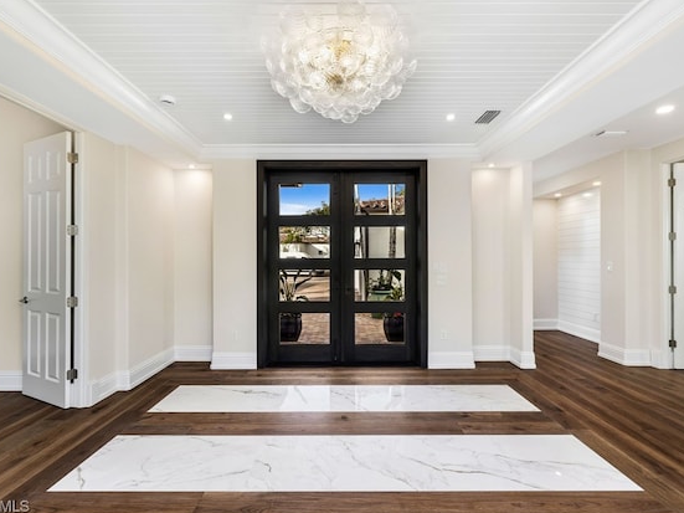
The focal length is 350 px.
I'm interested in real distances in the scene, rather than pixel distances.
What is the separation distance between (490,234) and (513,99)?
2.09m

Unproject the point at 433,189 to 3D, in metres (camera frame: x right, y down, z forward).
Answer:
(1.20, -0.88, 4.52)

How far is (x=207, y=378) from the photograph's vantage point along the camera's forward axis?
4139mm

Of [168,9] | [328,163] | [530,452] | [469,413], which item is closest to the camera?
[168,9]

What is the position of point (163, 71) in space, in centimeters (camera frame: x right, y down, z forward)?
(-137, -142, 265)

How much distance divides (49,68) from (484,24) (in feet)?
9.28

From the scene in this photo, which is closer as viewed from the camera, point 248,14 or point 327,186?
point 248,14

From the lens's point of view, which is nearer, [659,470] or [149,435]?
[659,470]

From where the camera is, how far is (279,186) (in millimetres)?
4660

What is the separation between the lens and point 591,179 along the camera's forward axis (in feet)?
17.1

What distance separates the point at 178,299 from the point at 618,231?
6158mm

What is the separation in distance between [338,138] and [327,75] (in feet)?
6.42

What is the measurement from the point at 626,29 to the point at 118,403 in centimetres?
507

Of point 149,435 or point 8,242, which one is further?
point 8,242

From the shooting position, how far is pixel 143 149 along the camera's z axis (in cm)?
396

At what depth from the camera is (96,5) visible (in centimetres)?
197

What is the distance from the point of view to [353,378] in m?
4.06

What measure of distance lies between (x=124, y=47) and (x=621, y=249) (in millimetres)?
5911

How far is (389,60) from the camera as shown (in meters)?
2.18

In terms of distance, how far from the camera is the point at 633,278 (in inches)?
181

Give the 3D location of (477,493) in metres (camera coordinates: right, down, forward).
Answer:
(0.83, 1.45, 2.11)

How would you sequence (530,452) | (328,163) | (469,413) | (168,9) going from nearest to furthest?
(168,9) < (530,452) < (469,413) < (328,163)

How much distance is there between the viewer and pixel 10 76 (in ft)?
7.66
